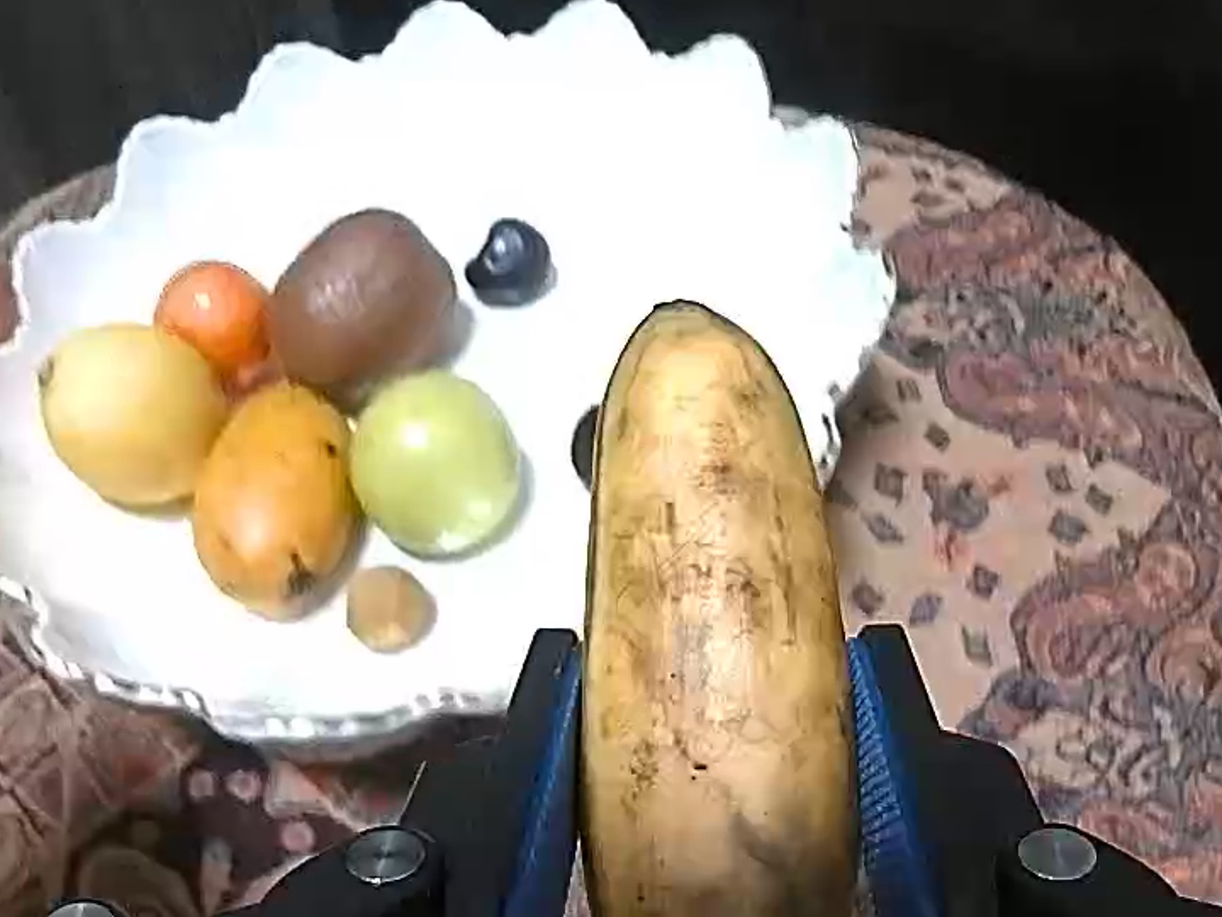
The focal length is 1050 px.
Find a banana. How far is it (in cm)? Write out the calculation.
Location: (713, 725)
Edges: (580, 727), (848, 716)
Span in the image = √((848 - 580)² + (727 - 716)²) = 268 px
True span ≈ 2.8 cm
Depth = focal length · true span / span in the image = 1050 · 2.8 / 268 = 11.0 cm
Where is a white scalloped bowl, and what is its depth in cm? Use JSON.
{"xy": [666, 182], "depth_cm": 35.7}
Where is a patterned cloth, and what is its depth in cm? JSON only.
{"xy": [1042, 503], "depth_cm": 29.6}
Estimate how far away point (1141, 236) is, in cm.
45.0
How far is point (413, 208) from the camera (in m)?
0.379
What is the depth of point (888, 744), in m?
0.097
